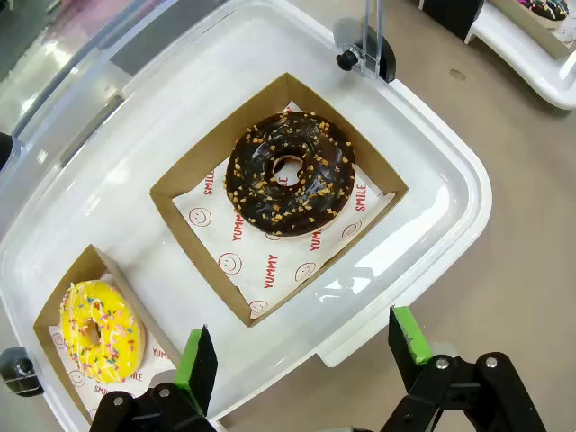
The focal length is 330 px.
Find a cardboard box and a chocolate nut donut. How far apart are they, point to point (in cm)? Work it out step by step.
Cardboard box: at (212, 148), depth ≈ 24.7 cm
Chocolate nut donut: at (292, 211), depth ≈ 21.1 cm
Offset in the image plane ≈ 8.0 cm
Depth offset = 24.7 - 21.1 = 3.6 cm
Straight-line distance = sqrt(offset in the image plane^2 + depth offset^2) = sqrt(8.0^2 + 3.6^2) = 8.8 cm
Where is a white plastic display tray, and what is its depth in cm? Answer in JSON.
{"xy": [96, 202], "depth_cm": 28.1}
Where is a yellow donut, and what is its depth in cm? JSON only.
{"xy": [103, 332], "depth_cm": 22.4}
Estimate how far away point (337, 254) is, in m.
0.227
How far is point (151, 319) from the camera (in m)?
0.246
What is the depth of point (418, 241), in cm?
22.5
